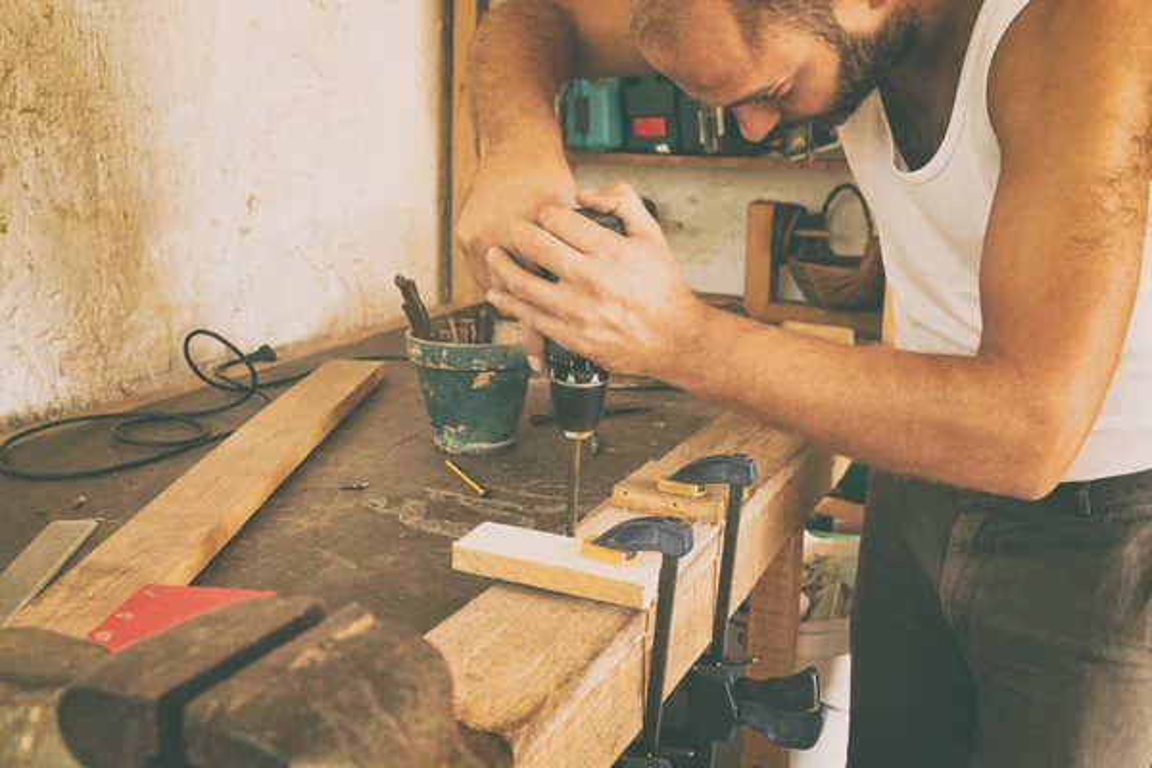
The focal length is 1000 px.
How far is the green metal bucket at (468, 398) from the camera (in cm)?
139.0
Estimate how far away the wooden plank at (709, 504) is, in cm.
121.1
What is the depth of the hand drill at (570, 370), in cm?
106.9
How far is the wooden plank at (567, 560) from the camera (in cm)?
87.9
